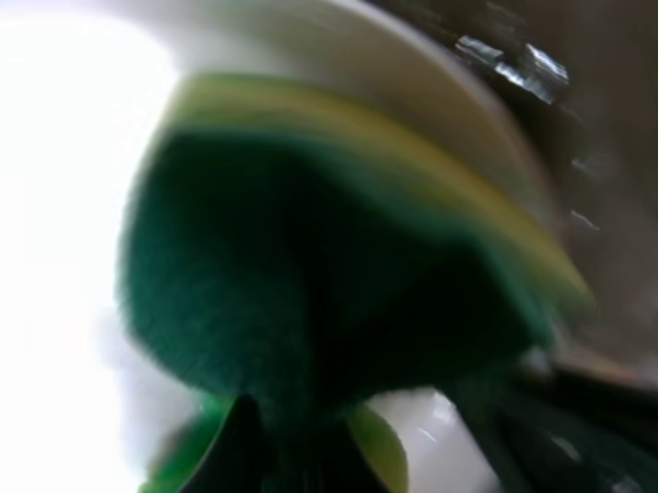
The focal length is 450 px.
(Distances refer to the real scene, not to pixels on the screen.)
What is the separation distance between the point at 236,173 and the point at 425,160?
1.70 inches

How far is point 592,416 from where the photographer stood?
107 mm

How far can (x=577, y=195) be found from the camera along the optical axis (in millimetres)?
132

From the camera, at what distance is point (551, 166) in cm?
12.2

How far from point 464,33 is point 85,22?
0.235ft

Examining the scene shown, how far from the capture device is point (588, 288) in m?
0.15

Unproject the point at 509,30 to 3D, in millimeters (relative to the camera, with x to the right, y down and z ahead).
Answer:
(38, -46, 98)

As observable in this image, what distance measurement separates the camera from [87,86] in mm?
66

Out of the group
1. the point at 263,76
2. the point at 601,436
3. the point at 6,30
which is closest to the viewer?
the point at 6,30

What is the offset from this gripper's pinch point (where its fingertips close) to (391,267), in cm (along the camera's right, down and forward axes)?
(2.4, -2.9, 1.4)

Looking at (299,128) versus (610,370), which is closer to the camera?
(299,128)

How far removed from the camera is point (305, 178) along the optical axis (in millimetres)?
91

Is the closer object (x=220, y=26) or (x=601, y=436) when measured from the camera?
(x=220, y=26)

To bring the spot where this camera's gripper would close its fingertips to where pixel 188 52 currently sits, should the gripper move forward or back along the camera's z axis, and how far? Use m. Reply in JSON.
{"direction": "back", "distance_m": 0.024}

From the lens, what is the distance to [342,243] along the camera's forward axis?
0.10 m

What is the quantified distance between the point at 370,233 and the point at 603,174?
3.03 inches

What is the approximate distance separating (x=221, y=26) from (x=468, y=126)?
60 millimetres

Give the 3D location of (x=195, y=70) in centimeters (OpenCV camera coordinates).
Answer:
(-2.2, -2.9, 7.2)

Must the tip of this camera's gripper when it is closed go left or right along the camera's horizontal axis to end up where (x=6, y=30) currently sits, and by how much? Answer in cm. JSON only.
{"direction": "left", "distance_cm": 3.5}

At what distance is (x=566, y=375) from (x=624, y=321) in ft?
0.24

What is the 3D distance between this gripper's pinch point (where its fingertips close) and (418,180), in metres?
0.06

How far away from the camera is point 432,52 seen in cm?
9.2

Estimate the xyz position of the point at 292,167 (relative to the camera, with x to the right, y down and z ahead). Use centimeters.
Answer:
(-0.7, -1.6, 8.9)

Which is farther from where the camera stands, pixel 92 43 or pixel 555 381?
pixel 555 381

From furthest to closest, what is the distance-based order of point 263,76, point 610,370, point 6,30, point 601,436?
point 610,370 → point 601,436 → point 263,76 → point 6,30

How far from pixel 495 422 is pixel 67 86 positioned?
125mm

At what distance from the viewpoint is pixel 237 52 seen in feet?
0.24
